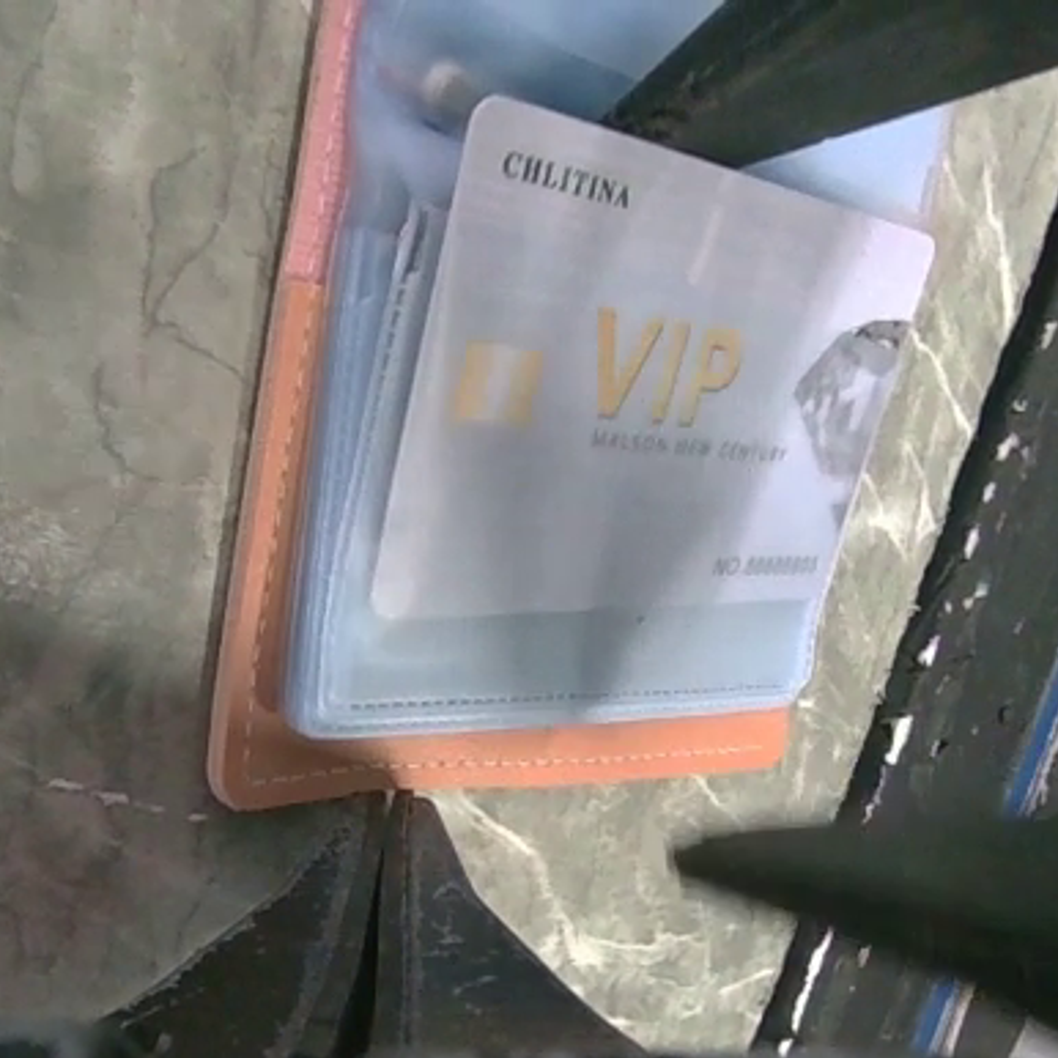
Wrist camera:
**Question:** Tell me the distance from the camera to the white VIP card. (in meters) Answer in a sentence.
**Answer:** The white VIP card sits about 0.141 metres away.

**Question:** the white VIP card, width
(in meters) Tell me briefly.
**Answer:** About 0.054 metres, judging by the image.

